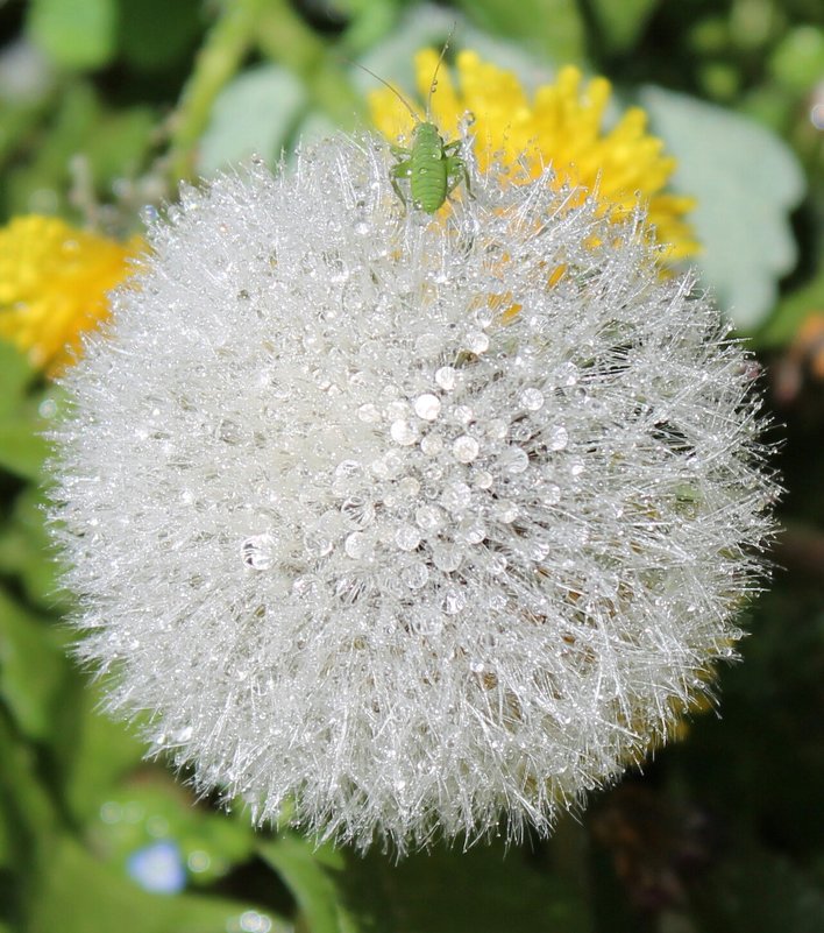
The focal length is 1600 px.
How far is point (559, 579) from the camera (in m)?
0.083
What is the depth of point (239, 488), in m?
0.084
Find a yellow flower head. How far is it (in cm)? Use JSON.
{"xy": [552, 138], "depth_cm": 10.9}
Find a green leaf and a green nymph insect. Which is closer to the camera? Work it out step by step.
Green leaf: at (732, 198), depth ≈ 13.1 cm
Green nymph insect: at (427, 156), depth ≈ 8.8 cm
Comparison: 8.8 < 13.1
Closer: green nymph insect
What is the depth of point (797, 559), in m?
0.126
